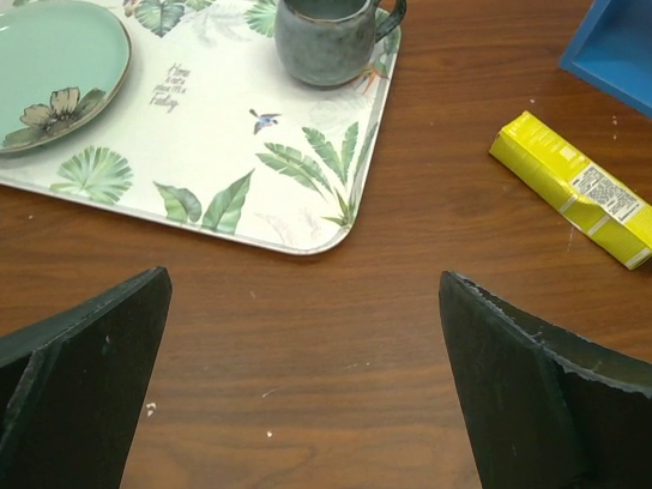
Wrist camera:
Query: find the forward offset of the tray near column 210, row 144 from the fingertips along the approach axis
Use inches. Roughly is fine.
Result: about 10 inches
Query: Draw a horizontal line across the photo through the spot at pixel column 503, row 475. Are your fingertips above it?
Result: yes
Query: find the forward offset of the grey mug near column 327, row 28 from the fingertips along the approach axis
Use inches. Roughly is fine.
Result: about 12 inches
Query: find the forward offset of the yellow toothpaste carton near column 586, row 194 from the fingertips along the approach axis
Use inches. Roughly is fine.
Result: about 7 inches
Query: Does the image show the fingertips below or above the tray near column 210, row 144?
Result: below
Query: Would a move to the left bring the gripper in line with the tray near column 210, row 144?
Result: yes
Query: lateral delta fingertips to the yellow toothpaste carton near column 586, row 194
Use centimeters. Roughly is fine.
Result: 22 centimeters right
